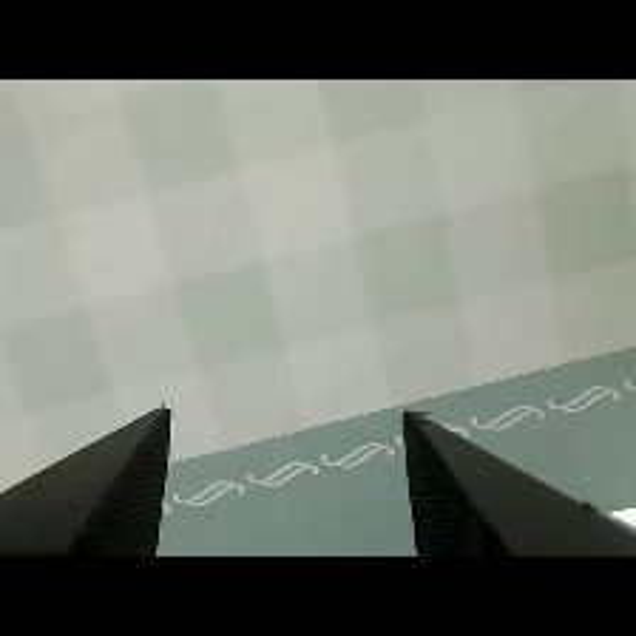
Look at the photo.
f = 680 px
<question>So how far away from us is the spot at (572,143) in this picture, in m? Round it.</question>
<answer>approximately 0.28 meters</answer>
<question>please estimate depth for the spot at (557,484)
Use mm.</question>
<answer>approximately 315 millimeters</answer>
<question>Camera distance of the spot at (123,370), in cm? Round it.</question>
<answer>approximately 30 centimeters</answer>
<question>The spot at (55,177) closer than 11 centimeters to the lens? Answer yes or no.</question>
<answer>no</answer>
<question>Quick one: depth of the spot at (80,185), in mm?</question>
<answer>approximately 283 millimeters</answer>
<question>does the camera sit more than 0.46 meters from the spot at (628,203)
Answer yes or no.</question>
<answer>no</answer>
